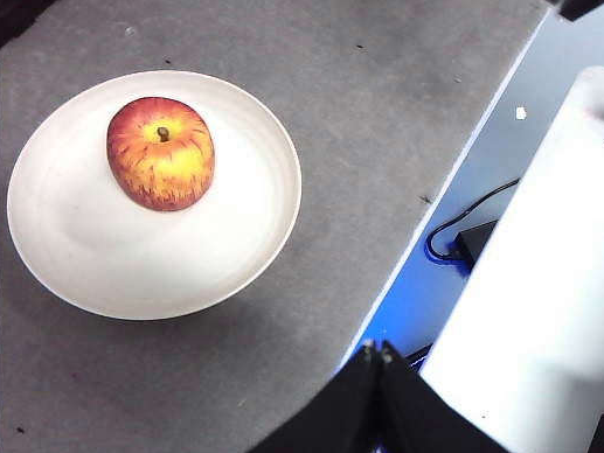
Quick check: how far is the apple @ [161, 152] from the plate @ [99, 252] (centimetres)? Return JSON.
Answer: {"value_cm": 8.6}
Can I get the width of the plate (centimetres)? Return JSON.
Answer: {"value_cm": 19.9}
How far away from the viewer does the apple sit (centimetres)? Return JSON.
Answer: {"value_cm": 36.0}
